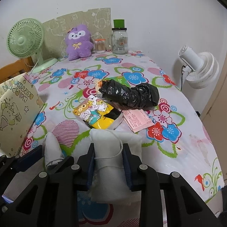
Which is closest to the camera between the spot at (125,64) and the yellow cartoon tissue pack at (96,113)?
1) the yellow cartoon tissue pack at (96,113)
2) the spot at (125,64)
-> 1)
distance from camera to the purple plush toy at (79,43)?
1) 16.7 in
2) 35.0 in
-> 1)
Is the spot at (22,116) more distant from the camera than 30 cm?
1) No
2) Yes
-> 1)
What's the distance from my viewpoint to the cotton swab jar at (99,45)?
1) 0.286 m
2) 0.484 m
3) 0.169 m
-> 2)
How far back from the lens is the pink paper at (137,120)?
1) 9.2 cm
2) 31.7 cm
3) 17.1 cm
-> 3)
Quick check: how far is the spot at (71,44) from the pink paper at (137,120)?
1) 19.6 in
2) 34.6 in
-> 1)
